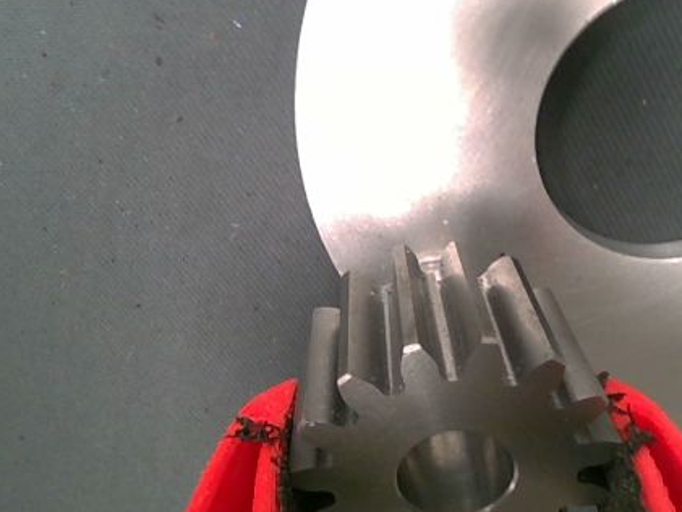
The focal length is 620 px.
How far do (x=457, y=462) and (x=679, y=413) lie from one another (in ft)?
0.226

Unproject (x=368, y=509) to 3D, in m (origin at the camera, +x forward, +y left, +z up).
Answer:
(0.082, -0.004, -0.033)

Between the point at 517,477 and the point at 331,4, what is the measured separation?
7.9cm

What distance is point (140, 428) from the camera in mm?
159

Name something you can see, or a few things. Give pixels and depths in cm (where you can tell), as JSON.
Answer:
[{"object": "round steel plate", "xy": [449, 110], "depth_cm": 10.8}, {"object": "small gear", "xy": [452, 436]}]

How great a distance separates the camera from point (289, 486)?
0.078m

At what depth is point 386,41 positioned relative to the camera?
0.104 meters

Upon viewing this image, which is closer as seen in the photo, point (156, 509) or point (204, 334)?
point (204, 334)

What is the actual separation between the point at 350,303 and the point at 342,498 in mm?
25

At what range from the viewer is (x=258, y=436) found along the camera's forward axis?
79 mm

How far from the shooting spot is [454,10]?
10.1 centimetres

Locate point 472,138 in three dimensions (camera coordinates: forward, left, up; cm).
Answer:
(10.9, -2.4, 2.1)

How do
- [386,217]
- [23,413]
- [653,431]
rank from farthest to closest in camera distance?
[23,413]
[386,217]
[653,431]

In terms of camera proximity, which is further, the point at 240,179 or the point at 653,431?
the point at 240,179

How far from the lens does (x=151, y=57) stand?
11.9 centimetres

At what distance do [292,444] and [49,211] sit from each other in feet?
0.277

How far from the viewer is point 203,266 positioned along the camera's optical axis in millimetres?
137

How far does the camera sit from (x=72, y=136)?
0.128 m
